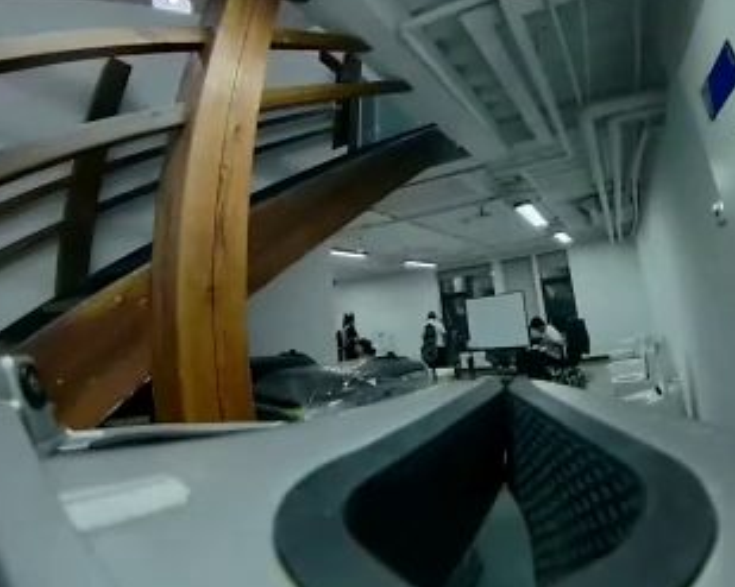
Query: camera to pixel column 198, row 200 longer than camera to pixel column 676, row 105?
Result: No.
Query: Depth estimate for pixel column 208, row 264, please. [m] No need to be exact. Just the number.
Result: 0.7
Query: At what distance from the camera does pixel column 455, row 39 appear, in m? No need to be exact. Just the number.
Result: 1.4
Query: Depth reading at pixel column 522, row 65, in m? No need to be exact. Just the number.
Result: 1.3
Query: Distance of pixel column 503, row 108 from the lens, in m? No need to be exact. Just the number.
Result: 1.9
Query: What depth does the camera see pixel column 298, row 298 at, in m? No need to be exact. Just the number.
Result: 2.6
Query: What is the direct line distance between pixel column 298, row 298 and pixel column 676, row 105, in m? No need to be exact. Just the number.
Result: 2.6
